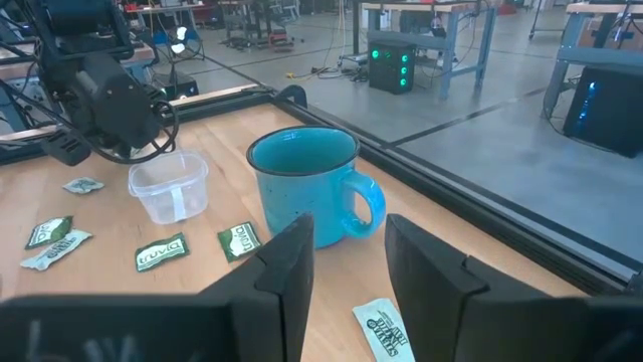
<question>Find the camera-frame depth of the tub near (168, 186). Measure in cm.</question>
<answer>35.8 cm.</answer>
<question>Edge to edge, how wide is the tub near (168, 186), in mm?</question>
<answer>77 mm.</answer>
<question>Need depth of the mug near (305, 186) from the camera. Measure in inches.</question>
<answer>11.6 in.</answer>
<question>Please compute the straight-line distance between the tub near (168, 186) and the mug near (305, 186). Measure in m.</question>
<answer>0.167 m.</answer>
